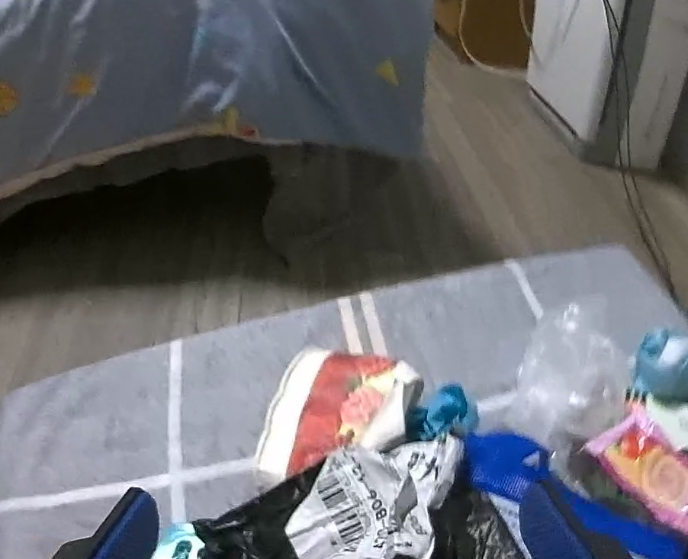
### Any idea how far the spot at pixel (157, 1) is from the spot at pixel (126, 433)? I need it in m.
0.512 m

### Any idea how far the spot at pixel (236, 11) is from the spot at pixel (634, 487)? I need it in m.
0.587 m

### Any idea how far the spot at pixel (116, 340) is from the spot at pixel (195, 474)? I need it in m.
0.441 m

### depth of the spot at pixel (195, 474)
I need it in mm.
233 mm

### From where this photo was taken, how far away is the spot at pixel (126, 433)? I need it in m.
0.251 m

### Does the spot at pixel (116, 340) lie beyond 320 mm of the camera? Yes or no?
yes

